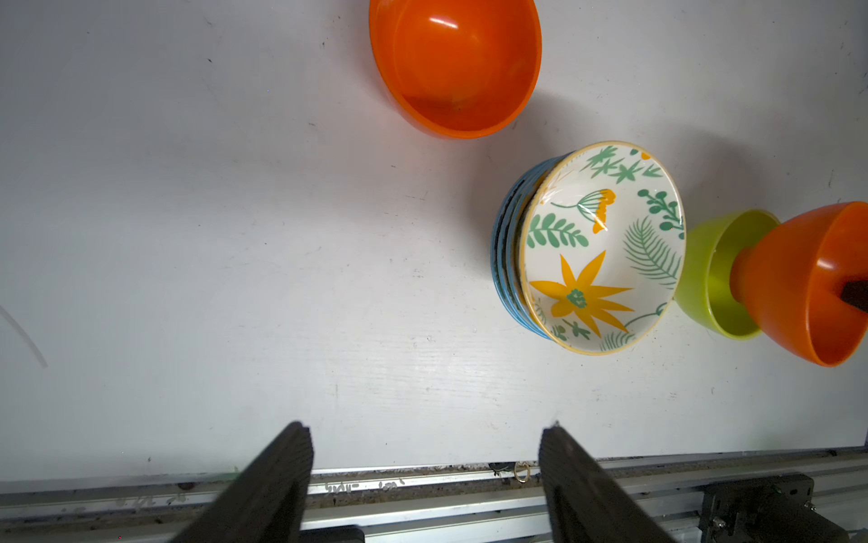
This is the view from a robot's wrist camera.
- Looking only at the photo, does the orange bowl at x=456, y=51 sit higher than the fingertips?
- Yes.
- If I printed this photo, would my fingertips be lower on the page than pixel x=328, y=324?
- Yes.
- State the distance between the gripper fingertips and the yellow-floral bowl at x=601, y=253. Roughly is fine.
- Distance is 20 centimetres.
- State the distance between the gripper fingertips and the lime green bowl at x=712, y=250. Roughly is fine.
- Distance is 30 centimetres.
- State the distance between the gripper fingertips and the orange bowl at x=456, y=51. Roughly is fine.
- Distance is 24 centimetres.
